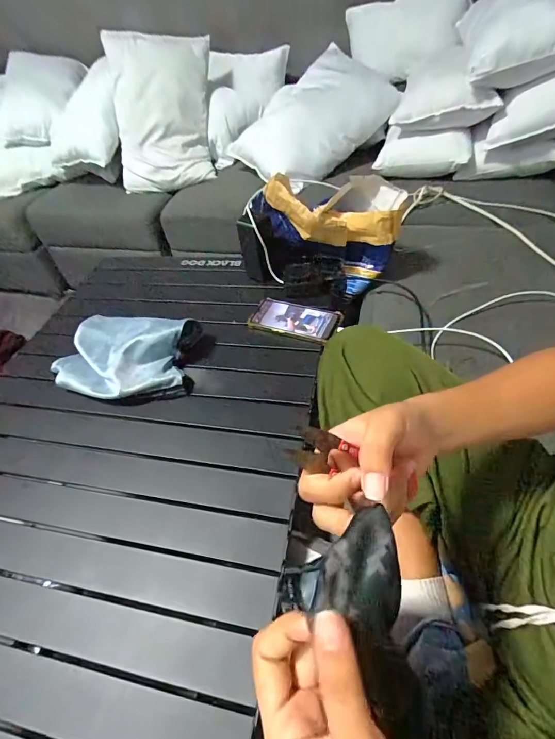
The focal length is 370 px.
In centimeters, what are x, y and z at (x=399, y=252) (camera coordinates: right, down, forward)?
(28.3, -27.2, 85.3)

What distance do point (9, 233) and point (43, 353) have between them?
105.6 cm

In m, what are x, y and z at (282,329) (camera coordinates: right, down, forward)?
(0.009, -0.073, 0.669)

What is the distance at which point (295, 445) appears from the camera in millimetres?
517

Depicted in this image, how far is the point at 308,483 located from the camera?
22.9cm

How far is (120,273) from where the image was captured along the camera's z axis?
0.874 meters

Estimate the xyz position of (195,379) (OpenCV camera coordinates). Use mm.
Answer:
(-140, 16, 625)

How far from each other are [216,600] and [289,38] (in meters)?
1.782

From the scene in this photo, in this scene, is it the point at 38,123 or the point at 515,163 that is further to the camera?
the point at 38,123

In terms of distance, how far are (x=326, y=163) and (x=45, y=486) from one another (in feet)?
4.042

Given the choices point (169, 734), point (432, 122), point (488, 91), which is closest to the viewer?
point (169, 734)

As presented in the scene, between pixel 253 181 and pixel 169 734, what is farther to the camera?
pixel 253 181

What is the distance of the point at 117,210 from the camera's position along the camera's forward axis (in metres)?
1.307

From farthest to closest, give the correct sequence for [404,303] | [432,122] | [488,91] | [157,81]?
[157,81], [432,122], [488,91], [404,303]

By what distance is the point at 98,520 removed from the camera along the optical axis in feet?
1.578

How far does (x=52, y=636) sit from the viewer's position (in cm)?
39.8

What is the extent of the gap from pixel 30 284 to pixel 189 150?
90.0cm

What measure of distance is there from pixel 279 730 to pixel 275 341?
544 mm

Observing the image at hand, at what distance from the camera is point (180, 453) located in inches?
21.08

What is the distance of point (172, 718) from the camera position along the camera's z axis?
13.59 inches

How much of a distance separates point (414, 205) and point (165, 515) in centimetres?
98.8

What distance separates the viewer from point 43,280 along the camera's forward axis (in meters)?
1.589

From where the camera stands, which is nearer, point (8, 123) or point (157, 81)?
point (157, 81)
